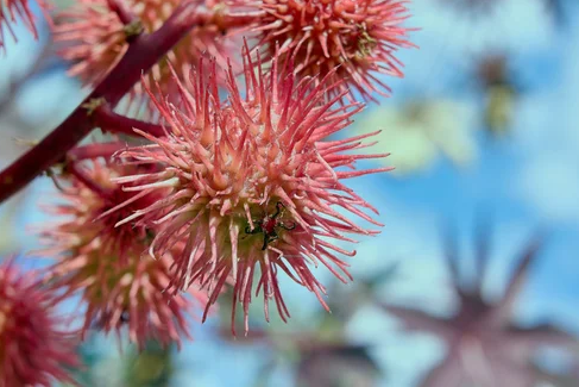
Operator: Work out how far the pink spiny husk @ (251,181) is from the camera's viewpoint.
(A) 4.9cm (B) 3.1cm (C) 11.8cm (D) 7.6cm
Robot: (C) 11.8cm
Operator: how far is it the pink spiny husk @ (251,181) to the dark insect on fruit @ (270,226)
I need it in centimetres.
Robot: 0.5cm
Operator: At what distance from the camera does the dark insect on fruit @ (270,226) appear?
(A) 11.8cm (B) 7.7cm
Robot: (A) 11.8cm
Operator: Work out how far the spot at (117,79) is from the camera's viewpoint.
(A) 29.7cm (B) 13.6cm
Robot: (B) 13.6cm
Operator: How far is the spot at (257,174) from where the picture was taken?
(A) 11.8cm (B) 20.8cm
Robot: (A) 11.8cm
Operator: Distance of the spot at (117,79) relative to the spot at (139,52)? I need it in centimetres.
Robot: 0.4cm
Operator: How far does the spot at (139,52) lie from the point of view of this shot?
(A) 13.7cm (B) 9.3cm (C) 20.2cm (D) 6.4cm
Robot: (A) 13.7cm
